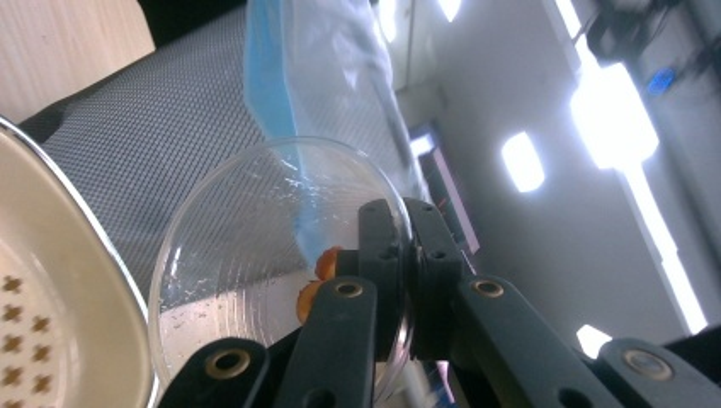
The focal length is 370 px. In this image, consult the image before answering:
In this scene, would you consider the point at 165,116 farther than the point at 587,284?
No

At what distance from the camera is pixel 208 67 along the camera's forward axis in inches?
8.68

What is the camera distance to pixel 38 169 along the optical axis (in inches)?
5.38

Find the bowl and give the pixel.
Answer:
(247,230)

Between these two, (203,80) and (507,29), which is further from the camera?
(507,29)

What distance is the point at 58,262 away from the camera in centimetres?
14.9

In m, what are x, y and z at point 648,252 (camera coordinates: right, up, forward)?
(1.896, -0.320, 2.407)

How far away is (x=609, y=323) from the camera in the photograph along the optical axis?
9.754 feet

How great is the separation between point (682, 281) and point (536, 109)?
143.9cm

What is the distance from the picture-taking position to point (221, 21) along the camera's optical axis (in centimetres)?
24.0

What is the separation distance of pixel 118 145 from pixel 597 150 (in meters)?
2.81

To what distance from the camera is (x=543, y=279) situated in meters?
3.48

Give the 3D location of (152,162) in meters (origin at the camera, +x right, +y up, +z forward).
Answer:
(-0.124, 0.025, 0.220)

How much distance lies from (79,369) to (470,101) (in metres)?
3.49

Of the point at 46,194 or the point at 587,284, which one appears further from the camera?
the point at 587,284

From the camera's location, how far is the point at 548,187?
9.679 feet

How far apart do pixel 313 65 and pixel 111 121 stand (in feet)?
0.46

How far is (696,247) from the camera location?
218.9 cm
